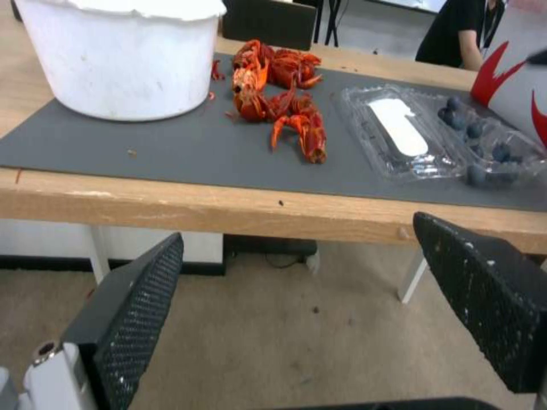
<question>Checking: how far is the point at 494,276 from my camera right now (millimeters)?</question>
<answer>I'd say 75 mm.</answer>
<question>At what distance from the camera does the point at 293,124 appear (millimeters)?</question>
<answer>Approximately 319 mm.</answer>
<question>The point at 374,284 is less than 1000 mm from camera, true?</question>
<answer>no</answer>
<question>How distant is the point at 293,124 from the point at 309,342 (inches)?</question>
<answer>I get 34.0 in.</answer>
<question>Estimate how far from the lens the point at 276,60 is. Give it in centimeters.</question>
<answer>That's 48.3 cm.</answer>
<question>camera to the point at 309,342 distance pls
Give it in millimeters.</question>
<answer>It's about 1048 mm away.</answer>
